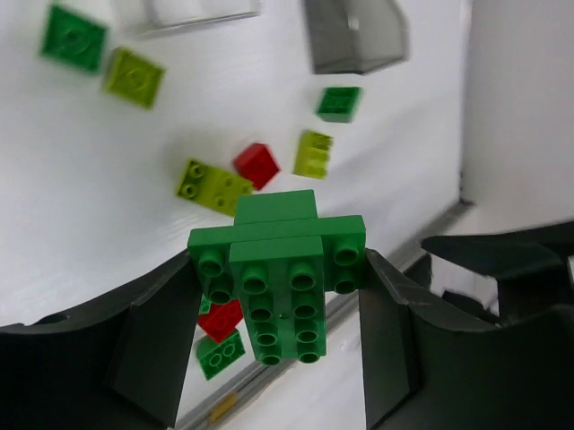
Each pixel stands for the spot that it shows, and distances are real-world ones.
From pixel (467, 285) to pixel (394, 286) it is 32.7 inches.
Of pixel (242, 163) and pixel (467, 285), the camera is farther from pixel (467, 285).
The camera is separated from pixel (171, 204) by 11.8 inches.
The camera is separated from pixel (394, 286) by 3.9 inches.
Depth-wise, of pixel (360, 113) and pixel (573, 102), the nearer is pixel (360, 113).
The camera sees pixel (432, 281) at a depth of 27.0 inches.
